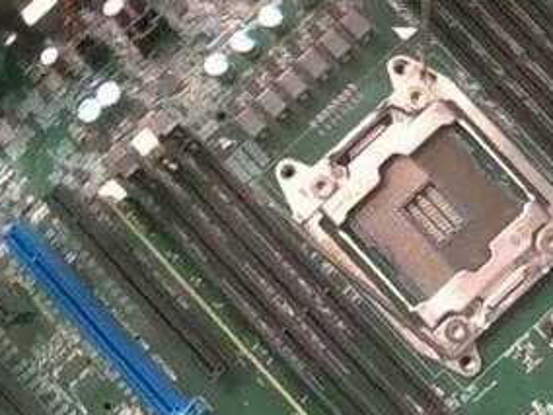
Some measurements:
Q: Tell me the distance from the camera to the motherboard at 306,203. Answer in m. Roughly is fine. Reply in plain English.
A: By my estimate, the motherboard at 306,203 is 0.28 m from the camera.
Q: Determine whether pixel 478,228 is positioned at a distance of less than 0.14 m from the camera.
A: no
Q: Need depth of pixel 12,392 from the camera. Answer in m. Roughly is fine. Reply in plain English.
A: Relative to the camera, pixel 12,392 sits at a depth of 0.28 m.
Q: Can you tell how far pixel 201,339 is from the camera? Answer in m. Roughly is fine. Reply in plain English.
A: Pixel 201,339 lies at roughly 0.28 m from the camera.
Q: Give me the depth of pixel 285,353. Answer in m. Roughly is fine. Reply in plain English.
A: The camera sees pixel 285,353 at a depth of 0.28 m.
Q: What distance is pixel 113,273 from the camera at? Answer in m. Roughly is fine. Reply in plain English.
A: The estimated depth of pixel 113,273 from the camera is 0.28 m.
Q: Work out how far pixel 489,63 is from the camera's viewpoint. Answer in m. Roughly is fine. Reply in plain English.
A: The camera depth at pixel 489,63 is 0.27 m.
